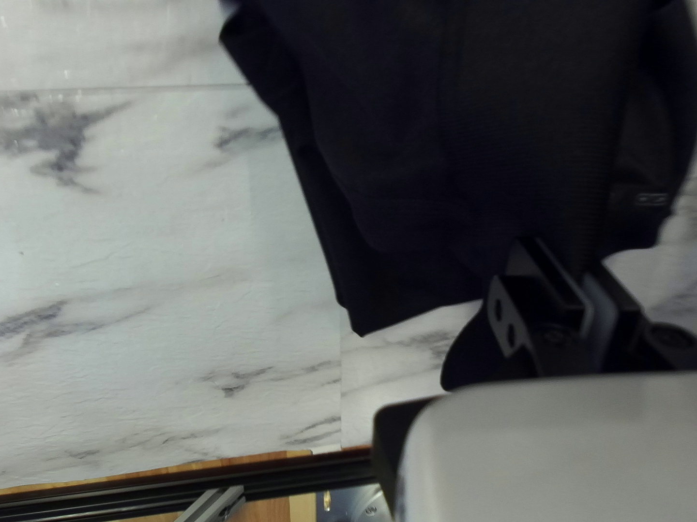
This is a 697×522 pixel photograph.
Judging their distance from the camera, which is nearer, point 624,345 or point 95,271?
point 624,345

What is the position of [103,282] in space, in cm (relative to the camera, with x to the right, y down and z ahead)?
(-14.5, 1.3, 29.9)

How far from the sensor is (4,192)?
0.265 meters

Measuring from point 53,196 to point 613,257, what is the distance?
0.359 m

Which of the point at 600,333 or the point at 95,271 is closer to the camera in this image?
the point at 600,333

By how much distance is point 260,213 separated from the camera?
0.298 metres

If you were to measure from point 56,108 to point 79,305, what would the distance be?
116mm

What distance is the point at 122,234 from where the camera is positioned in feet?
0.944

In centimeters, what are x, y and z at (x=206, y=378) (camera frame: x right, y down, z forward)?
(-9.7, 8.0, 34.5)

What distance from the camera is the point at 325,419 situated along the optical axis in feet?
1.256

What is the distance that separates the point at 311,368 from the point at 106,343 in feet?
0.444

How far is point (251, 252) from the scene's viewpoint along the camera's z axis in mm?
309

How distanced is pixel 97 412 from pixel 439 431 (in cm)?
33.3

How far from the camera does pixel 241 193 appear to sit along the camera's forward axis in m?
0.291

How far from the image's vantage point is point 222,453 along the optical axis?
0.379 metres

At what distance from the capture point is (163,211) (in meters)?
0.287

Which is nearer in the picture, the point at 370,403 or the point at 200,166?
the point at 200,166
